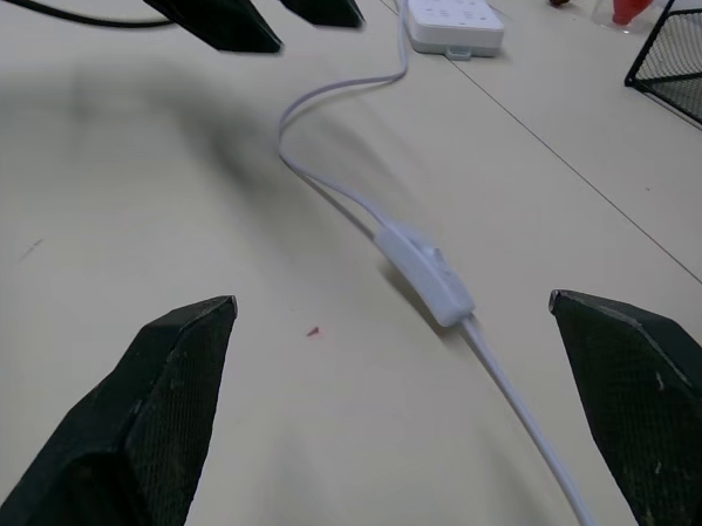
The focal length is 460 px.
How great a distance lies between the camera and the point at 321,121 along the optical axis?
341mm

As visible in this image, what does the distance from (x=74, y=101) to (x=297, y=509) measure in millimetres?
313

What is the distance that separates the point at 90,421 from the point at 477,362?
0.18 meters

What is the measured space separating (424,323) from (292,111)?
0.20m

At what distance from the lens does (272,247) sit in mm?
250

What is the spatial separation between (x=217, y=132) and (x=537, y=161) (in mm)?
231

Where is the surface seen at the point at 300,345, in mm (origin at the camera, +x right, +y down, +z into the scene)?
(-23, 38, 211)

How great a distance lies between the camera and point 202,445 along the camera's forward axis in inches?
3.17

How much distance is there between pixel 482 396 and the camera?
0.20 meters

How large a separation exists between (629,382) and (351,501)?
12.0cm

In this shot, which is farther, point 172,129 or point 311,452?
point 172,129

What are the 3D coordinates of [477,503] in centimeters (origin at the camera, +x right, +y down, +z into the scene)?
(4.7, 9.0, 17.2)

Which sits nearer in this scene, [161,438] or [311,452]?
[161,438]

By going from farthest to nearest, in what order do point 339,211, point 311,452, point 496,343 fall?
point 339,211
point 496,343
point 311,452

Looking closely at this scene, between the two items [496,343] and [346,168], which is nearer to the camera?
[496,343]

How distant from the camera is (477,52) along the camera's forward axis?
453 mm

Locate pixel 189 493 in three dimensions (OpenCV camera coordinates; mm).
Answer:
(-26, 37, 74)

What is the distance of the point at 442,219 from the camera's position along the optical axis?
11.05 inches

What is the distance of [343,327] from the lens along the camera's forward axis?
0.22 meters

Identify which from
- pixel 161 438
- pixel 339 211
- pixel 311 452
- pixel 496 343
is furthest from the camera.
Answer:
pixel 339 211

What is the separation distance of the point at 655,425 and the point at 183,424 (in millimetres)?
72

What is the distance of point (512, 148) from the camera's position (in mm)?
349

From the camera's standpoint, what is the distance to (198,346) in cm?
8.0
